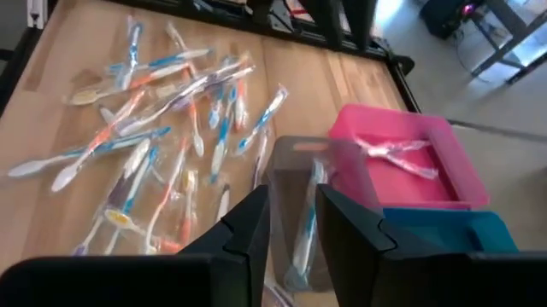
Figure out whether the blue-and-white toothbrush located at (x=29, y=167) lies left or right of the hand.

left

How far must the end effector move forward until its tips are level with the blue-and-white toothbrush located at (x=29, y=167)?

19.6 centimetres

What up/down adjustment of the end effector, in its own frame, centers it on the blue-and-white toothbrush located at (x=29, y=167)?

down by 7.4 centimetres

